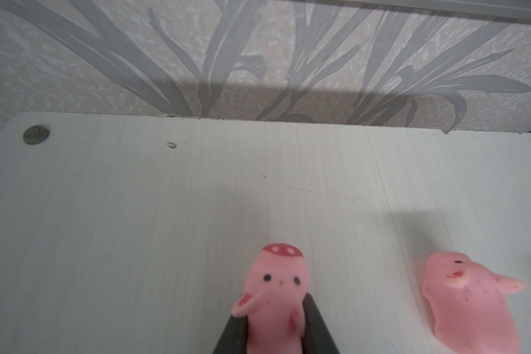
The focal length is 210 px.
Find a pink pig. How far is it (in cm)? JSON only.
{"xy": [278, 280], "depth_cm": 7.4}
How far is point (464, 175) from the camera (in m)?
0.157
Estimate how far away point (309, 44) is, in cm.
29.6
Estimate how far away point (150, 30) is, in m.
0.258
